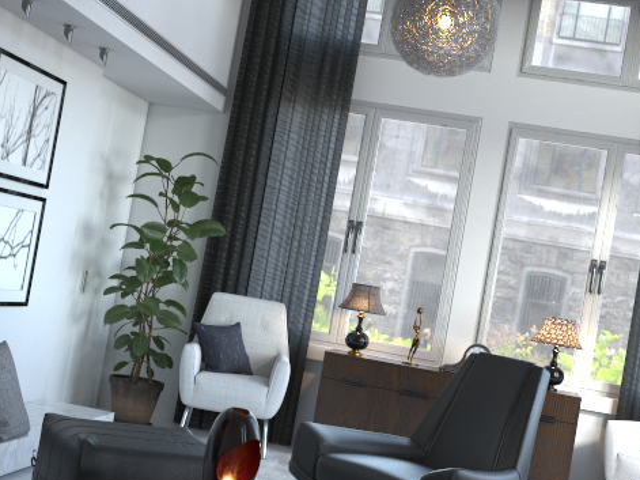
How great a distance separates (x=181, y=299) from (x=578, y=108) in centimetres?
261

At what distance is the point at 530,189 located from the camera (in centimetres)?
706

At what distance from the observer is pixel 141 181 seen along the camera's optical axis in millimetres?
7379

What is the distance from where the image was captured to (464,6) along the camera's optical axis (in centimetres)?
540

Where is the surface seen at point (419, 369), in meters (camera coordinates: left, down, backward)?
(-0.54, 0.70, -6.58)

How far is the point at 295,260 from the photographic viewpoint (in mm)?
7053

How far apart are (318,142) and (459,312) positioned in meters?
1.30

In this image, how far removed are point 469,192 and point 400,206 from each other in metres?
0.41

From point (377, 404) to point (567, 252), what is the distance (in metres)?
1.45

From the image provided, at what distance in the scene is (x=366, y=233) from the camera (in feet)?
23.6

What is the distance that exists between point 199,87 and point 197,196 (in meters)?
0.60

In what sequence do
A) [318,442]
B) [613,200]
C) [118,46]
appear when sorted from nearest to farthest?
[318,442] → [118,46] → [613,200]

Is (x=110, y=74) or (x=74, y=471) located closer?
(x=74, y=471)

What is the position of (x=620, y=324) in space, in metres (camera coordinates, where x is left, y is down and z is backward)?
(-1.71, 0.48, -6.94)

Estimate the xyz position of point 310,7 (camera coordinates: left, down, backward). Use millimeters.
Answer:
(57, -1385, -7168)

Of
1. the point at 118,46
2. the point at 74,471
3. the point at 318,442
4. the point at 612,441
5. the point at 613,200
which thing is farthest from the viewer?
the point at 613,200

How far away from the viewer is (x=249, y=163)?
7.13 meters

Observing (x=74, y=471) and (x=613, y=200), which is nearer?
(x=74, y=471)

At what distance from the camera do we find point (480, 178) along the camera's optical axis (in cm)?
708

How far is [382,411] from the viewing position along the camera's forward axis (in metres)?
6.60

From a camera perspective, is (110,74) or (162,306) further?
(162,306)

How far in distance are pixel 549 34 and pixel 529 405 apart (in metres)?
3.10

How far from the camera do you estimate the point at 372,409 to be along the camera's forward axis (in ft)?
21.7
